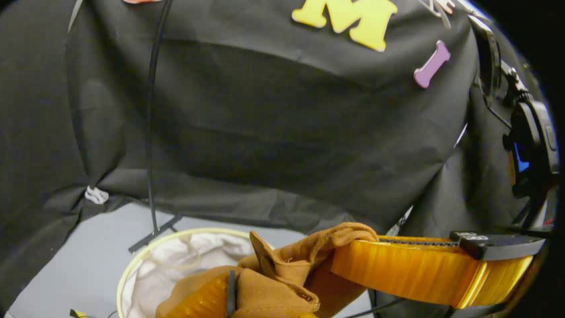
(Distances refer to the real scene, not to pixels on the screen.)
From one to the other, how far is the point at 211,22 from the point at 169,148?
522mm

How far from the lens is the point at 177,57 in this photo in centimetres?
52.6

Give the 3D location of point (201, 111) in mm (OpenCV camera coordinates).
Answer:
(-252, -182, 636)

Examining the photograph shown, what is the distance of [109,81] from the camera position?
53.3 centimetres

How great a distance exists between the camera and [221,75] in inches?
22.91

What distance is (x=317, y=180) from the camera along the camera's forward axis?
86.8 centimetres

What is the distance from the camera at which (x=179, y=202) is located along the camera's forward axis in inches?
30.48

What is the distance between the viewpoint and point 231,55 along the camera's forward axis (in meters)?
0.551

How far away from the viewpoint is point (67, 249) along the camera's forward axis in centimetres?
43.8

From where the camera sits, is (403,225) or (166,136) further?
(403,225)

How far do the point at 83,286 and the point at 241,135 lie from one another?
2.886 feet

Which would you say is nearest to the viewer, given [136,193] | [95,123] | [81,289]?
[81,289]

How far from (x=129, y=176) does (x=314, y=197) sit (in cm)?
82.4

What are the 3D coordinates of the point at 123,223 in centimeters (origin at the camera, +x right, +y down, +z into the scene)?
(-65.9, 29.7, 66.8)

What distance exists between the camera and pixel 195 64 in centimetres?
54.8

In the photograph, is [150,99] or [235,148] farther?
[235,148]

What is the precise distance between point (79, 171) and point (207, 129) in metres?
0.663

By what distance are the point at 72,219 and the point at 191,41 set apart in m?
0.932

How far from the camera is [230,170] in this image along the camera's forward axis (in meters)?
0.781

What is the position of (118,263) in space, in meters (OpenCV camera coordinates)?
(-0.594, 0.430, 0.522)

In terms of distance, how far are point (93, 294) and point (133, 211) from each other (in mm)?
465

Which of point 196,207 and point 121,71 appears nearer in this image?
point 121,71

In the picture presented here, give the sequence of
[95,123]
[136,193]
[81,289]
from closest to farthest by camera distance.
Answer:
1. [81,289]
2. [95,123]
3. [136,193]
